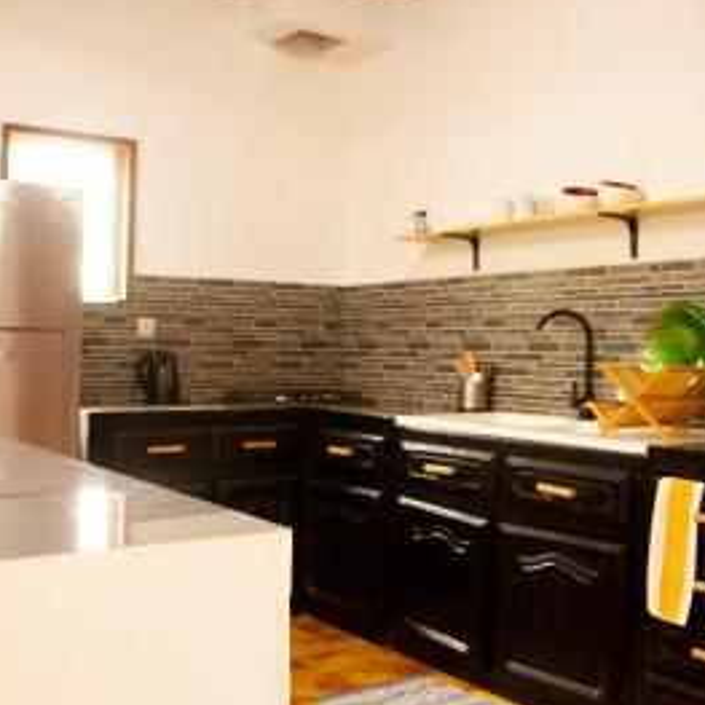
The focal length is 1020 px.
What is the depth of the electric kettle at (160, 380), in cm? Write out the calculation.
Edges: (157, 348), (157, 405)
Real size ≈ 25.3 cm
Size in pixels = 405 - 348 = 57 px
Depth = focal length × real size / size in pixels = 1020 × 25.3 / 57 = 452.7 cm
